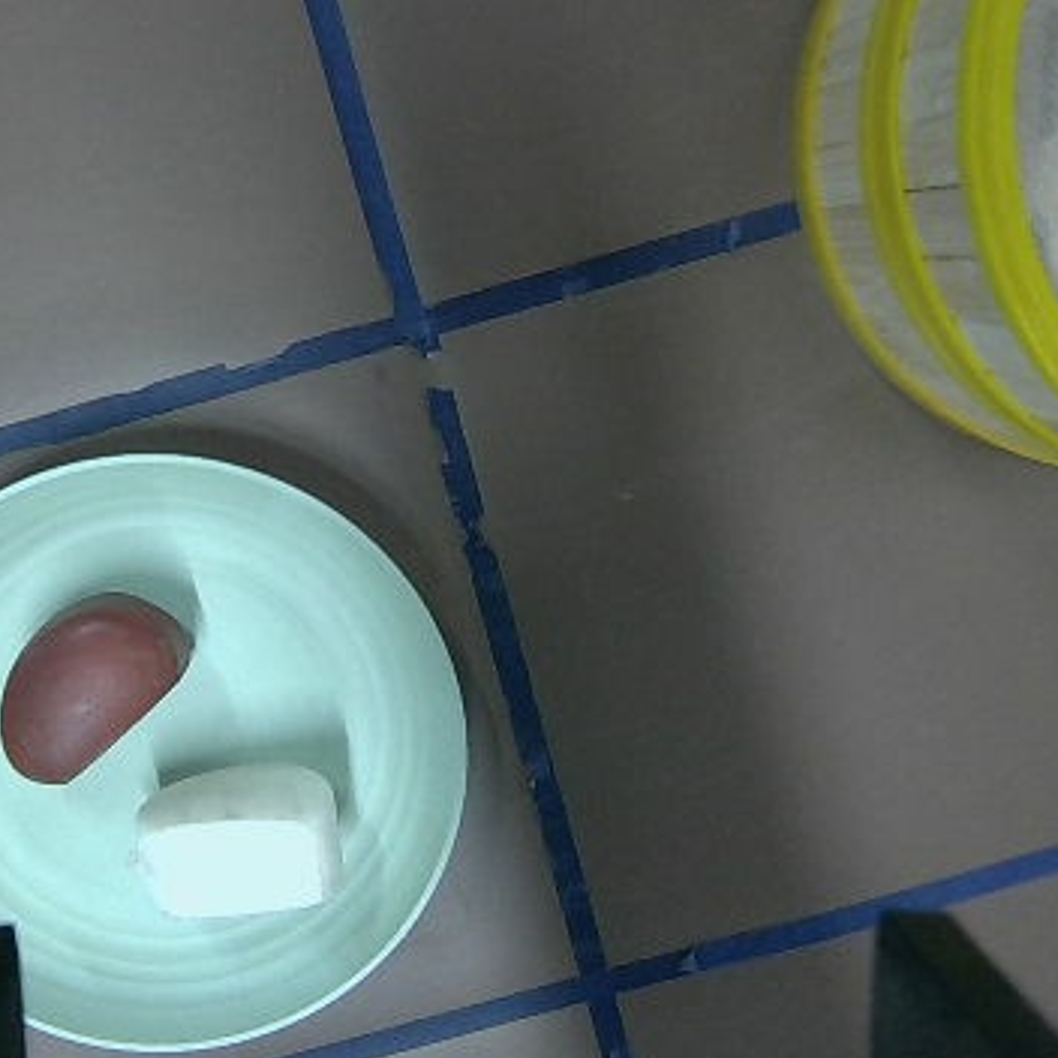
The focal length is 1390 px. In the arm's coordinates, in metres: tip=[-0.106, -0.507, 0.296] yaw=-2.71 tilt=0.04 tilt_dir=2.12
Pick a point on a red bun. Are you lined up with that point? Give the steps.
Red bun: pixel (94, 686)
Spot straight below the gripper: (363, 502)
Error right in the image ~ -0.084 m
Error up in the image ~ -0.048 m
Image right, in the arm's axes = (cos(yaw), sin(yaw)) = (cos(-2.71), sin(-2.71)) = (-0.908, -0.418)
Image up, in the arm's axes = (-sin(yaw), cos(yaw)) = (0.418, -0.908)
Move = error right * image right + error up * image up = -0.084 * (-0.908, -0.418) + (-0.048) * (0.418, -0.908) = (0.056, 0.079) m
Goal = tip + move = (-0.106, -0.507) + (0.056, 0.079) = (-0.050, -0.428) m
Distance to move = sqrt(0.056**2 + 0.079**2) = 0.097 m
Lined up (within 0.02 m)? 0.097 >= 0.02, so no
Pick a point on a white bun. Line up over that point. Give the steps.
White bun: pixel (238, 840)
Spot straight below the gripper: (363, 502)
Error right in the image ~ -0.041 m
Error up in the image ~ -0.097 m
Image right, in the arm's axes = (cos(yaw), sin(yaw)) = (cos(-2.71), sin(-2.71)) = (-0.908, -0.418)
Image up, in the arm's axes = (-sin(yaw), cos(yaw)) = (0.418, -0.908)
Move = error right * image right + error up * image up = -0.041 * (-0.908, -0.418) + (-0.097) * (0.418, -0.908) = (-0.003, 0.105) m
Goal = tip + move = (-0.106, -0.507) + (-0.003, 0.105) = (-0.109, -0.402) m
Distance to move = sqrt((-0.003)**2 + 0.105**2) = 0.105 m
Lined up to begin with (within 0.02 m)? 0.105 >= 0.02, so no
